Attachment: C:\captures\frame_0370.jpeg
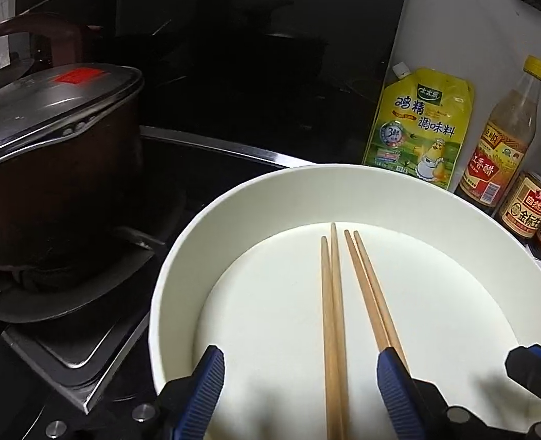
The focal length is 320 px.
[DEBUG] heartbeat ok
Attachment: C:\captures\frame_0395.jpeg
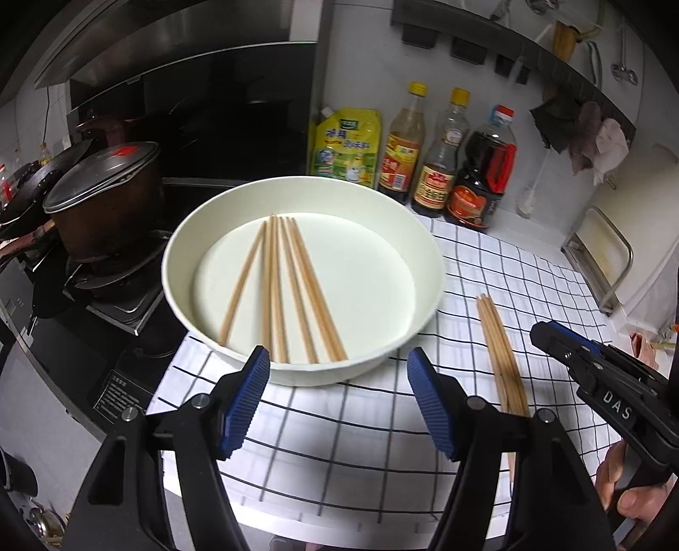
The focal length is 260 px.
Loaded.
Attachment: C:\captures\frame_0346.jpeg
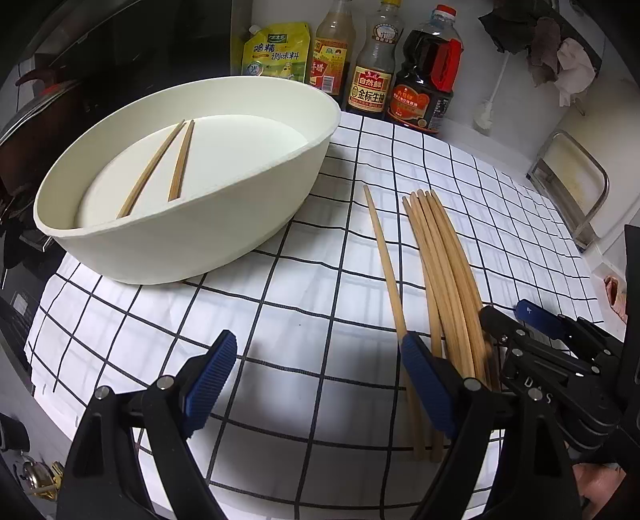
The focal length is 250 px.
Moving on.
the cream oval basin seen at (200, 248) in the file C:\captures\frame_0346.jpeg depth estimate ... 121 mm.
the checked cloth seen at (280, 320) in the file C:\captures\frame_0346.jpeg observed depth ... 151 mm.
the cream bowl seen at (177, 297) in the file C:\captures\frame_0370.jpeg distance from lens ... 170 mm.
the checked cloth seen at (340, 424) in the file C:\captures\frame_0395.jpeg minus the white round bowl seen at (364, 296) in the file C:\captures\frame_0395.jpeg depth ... -81 mm.
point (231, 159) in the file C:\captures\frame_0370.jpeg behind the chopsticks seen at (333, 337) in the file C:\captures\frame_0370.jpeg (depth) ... 249 mm.
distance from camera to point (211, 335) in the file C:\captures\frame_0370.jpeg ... 193 mm.
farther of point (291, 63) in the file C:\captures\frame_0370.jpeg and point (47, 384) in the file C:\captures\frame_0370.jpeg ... Point (291, 63) in the file C:\captures\frame_0370.jpeg.
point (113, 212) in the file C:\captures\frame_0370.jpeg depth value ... 214 mm.
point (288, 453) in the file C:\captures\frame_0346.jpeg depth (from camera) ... 102 mm.
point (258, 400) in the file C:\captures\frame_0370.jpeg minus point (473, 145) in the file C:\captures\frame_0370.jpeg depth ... -211 mm.
